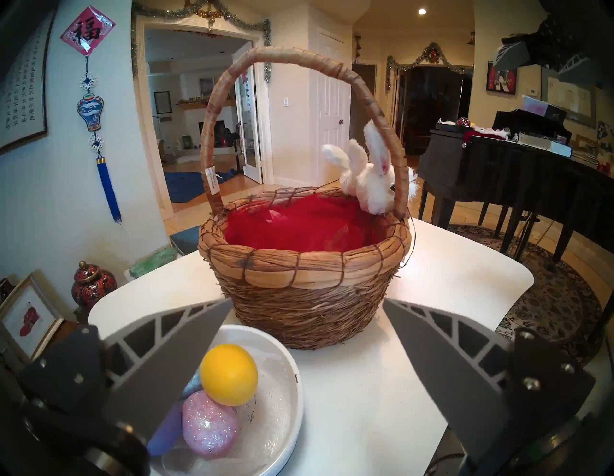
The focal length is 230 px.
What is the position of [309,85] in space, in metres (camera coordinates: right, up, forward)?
(0.031, 1.901, 2.738)

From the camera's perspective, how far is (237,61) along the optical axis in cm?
19.9

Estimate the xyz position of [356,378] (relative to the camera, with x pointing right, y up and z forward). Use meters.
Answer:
(0.050, -0.139, 0.222)

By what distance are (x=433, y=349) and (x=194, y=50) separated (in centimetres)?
468.4

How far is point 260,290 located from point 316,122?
329.9 cm

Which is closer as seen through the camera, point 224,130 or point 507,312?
point 507,312

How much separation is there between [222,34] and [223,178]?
228.0 cm

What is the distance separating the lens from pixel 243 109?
344.4cm

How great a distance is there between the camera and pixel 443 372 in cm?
6.5

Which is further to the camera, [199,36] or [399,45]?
[399,45]

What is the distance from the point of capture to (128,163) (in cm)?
110.2

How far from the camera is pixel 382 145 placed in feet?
0.758

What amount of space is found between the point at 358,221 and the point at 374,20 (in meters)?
4.713

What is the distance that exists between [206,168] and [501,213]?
259.3 centimetres

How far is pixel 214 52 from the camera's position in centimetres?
341.9

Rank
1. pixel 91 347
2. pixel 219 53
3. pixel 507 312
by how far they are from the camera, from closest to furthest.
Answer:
1. pixel 91 347
2. pixel 507 312
3. pixel 219 53

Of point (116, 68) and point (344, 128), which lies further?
point (344, 128)

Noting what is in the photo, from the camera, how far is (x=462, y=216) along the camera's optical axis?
2.503 m

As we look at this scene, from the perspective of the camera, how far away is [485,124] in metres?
2.426

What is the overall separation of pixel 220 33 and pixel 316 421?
3383 mm

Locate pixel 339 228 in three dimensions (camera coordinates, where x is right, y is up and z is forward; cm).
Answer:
(4.1, 1.3, 29.0)

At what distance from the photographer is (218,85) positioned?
0.689 ft

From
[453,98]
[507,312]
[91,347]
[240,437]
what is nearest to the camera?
[91,347]
